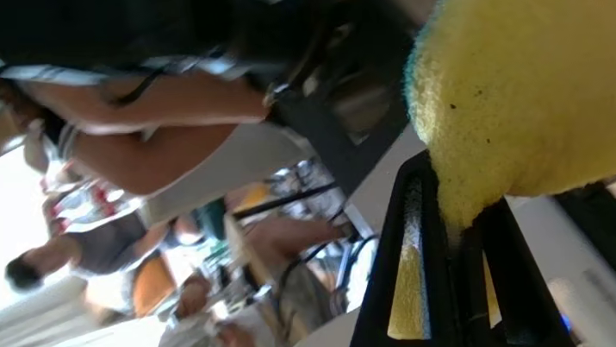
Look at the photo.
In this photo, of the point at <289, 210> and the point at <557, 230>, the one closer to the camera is the point at <557, 230>.
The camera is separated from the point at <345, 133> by 0.47 meters.
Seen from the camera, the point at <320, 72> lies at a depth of 0.48 meters.
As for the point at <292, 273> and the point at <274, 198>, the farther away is the point at <274, 198>.
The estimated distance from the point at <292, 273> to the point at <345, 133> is 1.60 meters.
